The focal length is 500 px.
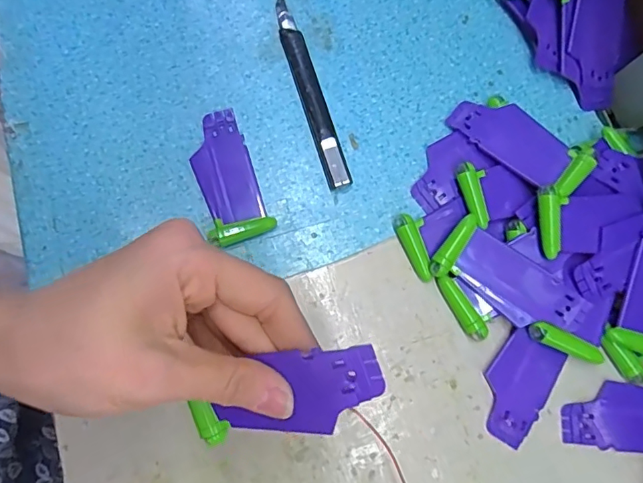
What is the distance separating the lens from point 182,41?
345mm

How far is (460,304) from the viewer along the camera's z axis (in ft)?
1.03

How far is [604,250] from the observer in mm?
309

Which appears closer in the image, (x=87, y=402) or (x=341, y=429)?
(x=87, y=402)

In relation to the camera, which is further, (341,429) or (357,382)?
(341,429)

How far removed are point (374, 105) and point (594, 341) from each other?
0.663 feet

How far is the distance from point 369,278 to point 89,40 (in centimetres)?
25.9

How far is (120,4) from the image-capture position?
34.7 centimetres

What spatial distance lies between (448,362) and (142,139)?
0.811 feet

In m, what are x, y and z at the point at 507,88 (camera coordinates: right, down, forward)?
(0.131, -0.109, 0.350)

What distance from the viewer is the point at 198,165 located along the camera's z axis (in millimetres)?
329

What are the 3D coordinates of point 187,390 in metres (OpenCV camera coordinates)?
(-0.049, 0.054, 0.185)

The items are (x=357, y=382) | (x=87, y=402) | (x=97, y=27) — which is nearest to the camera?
(x=87, y=402)

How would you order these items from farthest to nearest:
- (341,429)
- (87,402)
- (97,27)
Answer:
(97,27)
(341,429)
(87,402)

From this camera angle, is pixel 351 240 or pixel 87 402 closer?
pixel 87 402

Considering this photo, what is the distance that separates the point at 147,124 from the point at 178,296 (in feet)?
0.62

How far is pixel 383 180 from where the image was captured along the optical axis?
336 mm

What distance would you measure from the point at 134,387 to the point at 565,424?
261mm

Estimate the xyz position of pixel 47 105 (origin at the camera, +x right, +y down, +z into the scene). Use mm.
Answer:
(-189, -94, 331)

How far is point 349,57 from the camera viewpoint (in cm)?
34.9

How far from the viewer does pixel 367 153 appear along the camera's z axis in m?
0.34

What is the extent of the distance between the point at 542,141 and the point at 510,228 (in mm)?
61

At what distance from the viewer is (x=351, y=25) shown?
35.3cm
